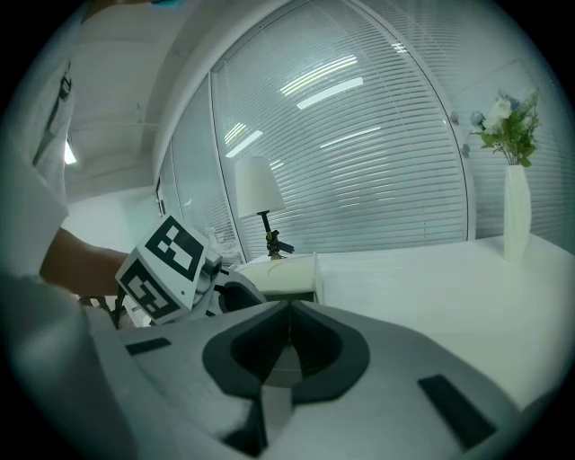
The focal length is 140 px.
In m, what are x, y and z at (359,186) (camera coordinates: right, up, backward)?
(0.237, 0.149, -0.412)

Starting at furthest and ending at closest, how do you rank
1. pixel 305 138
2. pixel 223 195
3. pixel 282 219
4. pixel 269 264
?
pixel 223 195 > pixel 282 219 > pixel 305 138 > pixel 269 264

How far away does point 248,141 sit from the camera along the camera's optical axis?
1.993ft

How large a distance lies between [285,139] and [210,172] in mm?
646

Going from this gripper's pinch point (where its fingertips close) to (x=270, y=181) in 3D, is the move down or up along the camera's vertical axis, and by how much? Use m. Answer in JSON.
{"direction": "up", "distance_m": 0.198}

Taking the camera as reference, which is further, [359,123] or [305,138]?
[305,138]

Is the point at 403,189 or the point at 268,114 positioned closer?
the point at 403,189

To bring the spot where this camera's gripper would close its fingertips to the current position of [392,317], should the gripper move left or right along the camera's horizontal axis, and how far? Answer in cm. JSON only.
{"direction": "right", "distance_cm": 17.0}

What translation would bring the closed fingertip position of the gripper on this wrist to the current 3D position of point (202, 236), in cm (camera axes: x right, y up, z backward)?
(-9.4, 4.6, -3.8)

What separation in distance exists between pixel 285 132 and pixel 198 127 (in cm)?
93.5

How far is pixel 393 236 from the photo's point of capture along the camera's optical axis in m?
0.391

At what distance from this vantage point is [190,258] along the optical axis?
11.0 cm

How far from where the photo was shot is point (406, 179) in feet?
1.069

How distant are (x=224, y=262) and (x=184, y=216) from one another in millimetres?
876

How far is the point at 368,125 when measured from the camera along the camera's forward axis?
336 mm

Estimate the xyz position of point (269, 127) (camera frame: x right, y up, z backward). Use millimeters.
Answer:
(-85, 469, -523)

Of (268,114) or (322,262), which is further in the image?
(268,114)

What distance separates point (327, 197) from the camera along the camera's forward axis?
48.3 cm

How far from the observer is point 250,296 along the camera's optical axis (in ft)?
0.598

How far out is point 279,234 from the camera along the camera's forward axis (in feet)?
2.126

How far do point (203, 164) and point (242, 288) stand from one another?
1.097 metres

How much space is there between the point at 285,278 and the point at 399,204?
1.356 feet

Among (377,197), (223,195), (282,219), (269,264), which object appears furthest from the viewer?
(223,195)

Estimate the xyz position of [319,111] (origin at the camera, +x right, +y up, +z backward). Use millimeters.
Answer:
(113, 441, -402)

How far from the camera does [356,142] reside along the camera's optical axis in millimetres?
375

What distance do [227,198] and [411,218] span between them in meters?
0.909

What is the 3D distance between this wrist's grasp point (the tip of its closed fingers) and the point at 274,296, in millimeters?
121
